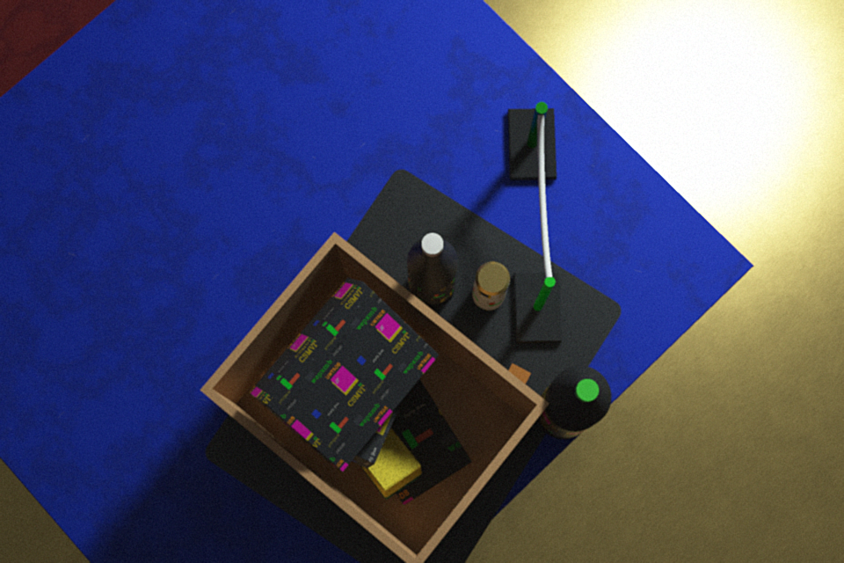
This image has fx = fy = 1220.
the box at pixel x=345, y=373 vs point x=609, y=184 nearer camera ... the box at pixel x=345, y=373
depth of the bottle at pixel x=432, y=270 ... 5.8 ft
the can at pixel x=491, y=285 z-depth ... 6.1 ft
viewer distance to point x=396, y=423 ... 6.3 ft
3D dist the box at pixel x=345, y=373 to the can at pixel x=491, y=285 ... 0.9 ft
